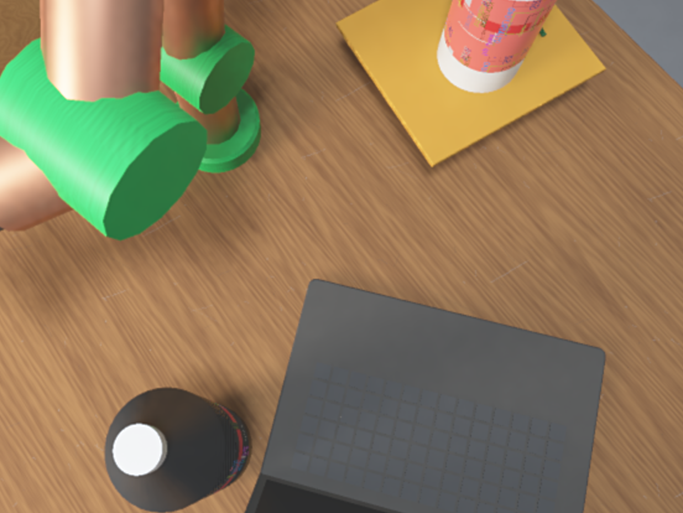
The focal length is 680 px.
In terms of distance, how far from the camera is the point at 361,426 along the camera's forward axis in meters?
0.711

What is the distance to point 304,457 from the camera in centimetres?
70.1

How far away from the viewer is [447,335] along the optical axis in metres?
0.741

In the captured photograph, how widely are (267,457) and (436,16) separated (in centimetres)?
50.5

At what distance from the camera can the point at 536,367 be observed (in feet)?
2.416

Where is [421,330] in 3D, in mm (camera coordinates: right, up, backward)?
(85, -79, -742)

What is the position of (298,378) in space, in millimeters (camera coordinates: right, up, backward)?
(-46, -129, -722)

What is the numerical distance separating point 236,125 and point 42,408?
0.374 metres

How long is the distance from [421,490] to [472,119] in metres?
0.383

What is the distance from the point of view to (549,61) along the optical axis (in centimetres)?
75.0

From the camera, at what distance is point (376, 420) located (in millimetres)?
715

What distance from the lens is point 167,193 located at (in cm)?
37.9

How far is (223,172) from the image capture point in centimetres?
79.3

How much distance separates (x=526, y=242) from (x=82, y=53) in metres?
0.576

